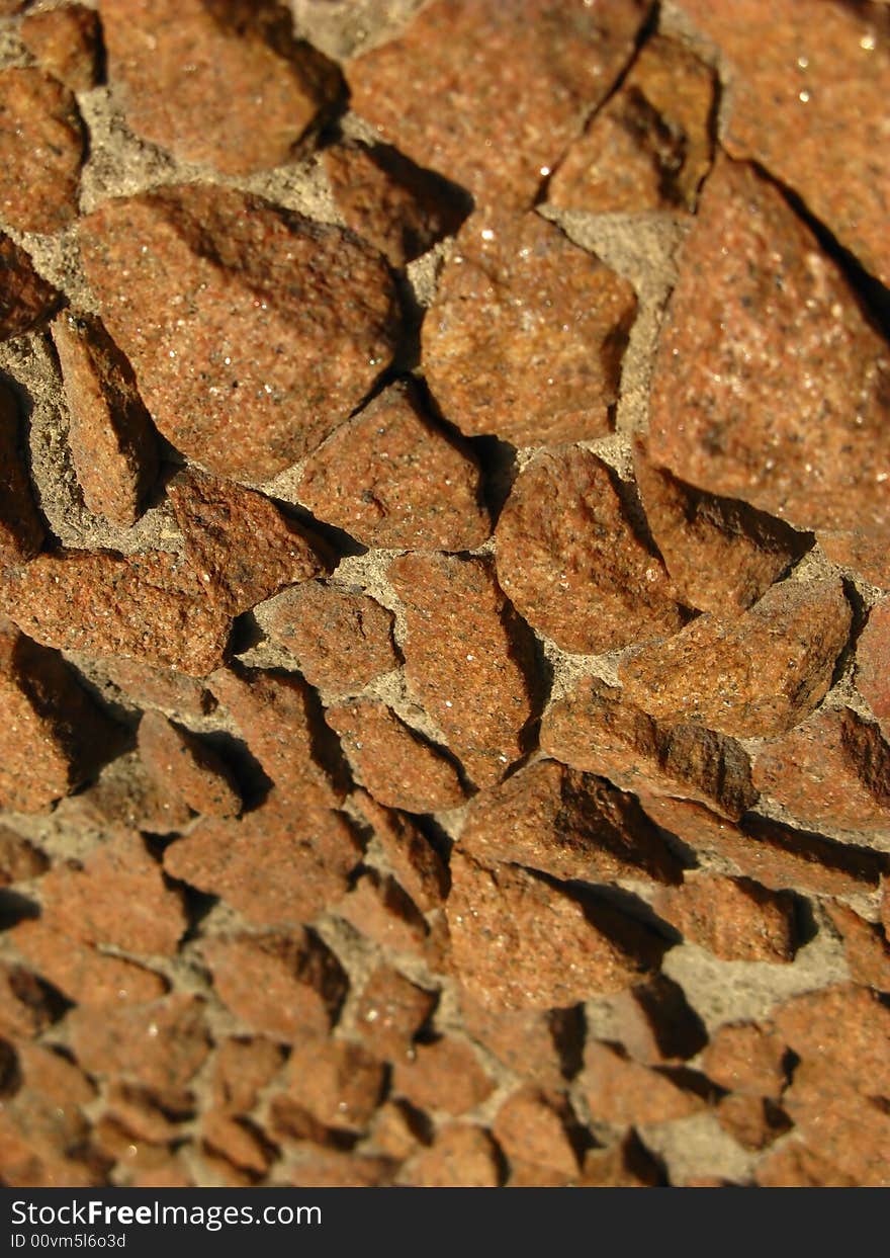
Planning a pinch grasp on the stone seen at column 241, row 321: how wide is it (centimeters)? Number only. 1.8
